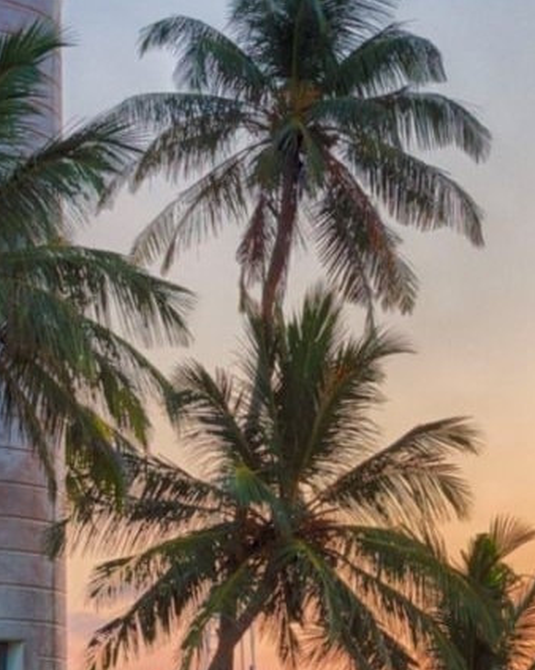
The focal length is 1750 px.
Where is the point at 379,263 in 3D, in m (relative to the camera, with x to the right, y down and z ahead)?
(2.09, -1.33, 32.83)

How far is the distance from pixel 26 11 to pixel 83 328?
772 cm

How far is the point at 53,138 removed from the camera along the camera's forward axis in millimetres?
31319

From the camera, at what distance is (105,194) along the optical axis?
27.7 meters

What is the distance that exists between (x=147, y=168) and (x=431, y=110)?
17.7 ft

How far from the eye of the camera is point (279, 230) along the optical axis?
32621mm

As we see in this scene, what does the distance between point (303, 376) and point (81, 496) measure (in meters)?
4.12

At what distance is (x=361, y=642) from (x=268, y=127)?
10.3m

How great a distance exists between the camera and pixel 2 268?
26.3m

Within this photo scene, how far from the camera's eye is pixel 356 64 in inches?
1288

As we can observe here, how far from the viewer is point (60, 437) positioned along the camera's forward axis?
29.8 metres

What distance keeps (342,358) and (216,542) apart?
373 cm

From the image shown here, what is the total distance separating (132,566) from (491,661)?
731cm

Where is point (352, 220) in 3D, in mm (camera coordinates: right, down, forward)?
(1587, -2129, 32922)

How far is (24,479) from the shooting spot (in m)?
29.4

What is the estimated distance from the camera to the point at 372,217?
32.5m

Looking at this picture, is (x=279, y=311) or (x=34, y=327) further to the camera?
(x=279, y=311)

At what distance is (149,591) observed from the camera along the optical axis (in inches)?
1106

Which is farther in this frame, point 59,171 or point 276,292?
point 276,292

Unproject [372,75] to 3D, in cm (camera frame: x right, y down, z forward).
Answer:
(196, -482, 3282)
